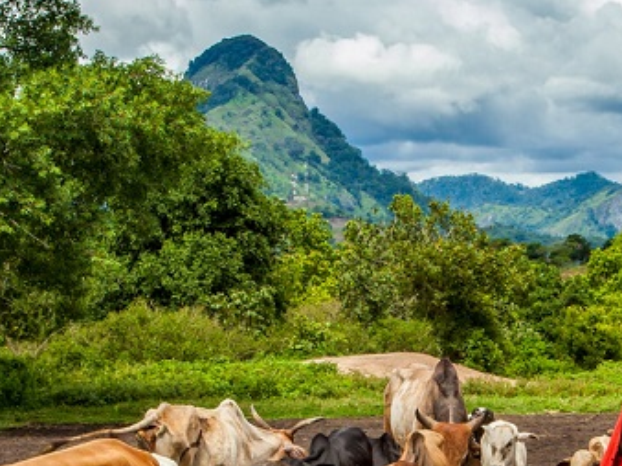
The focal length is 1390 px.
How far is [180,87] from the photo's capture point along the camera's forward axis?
31203 millimetres

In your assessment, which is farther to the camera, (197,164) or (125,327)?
(125,327)

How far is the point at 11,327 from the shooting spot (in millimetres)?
44281

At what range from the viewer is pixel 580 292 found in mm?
65557

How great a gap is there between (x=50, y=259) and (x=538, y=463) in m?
12.0

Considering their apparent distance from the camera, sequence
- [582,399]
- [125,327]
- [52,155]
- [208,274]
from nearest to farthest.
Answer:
[52,155]
[582,399]
[125,327]
[208,274]

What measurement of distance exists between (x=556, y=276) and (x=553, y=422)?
3448 centimetres

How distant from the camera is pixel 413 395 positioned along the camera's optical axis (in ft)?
58.1

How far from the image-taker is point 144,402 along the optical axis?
3330 centimetres

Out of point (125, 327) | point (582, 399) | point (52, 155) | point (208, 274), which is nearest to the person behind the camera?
point (52, 155)

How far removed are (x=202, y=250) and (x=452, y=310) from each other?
1031 cm

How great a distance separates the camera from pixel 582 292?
65.8 m

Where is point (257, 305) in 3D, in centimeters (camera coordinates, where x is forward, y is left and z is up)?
(5153, 196, -270)

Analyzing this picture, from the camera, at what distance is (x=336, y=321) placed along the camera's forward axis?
5130 centimetres

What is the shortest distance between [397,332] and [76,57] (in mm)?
19066

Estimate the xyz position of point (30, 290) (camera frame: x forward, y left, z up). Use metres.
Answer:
(32.64, 6.52, -1.37)

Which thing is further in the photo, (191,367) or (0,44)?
(191,367)

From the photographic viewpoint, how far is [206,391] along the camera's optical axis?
35.3 m

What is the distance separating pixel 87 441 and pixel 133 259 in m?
45.5

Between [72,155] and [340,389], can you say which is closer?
[72,155]

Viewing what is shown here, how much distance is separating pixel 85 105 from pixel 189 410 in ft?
49.1

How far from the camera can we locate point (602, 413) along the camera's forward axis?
3153 centimetres

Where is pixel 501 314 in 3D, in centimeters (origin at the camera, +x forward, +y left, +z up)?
(5104, -707, -302)
